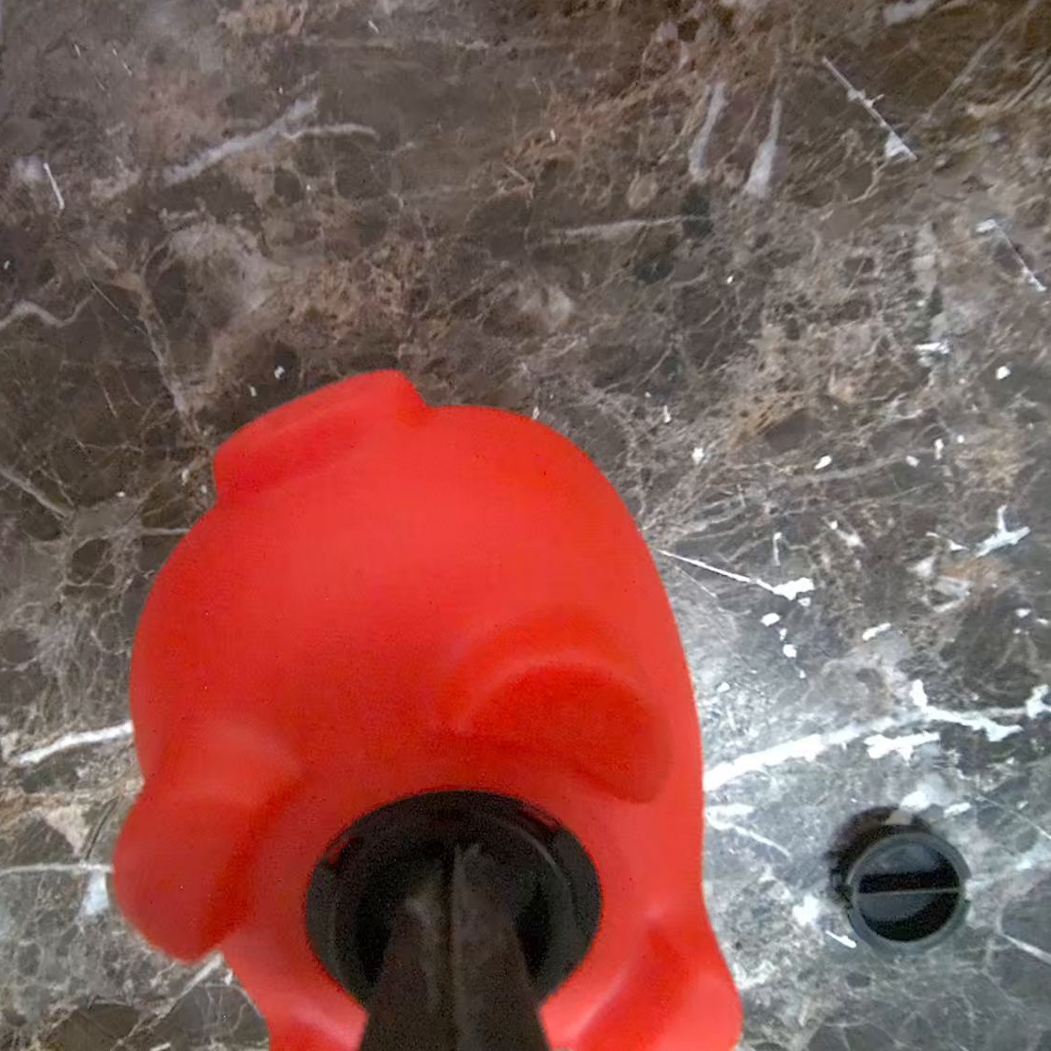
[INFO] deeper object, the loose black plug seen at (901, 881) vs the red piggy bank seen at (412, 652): loose black plug
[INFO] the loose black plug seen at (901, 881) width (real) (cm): 3.5
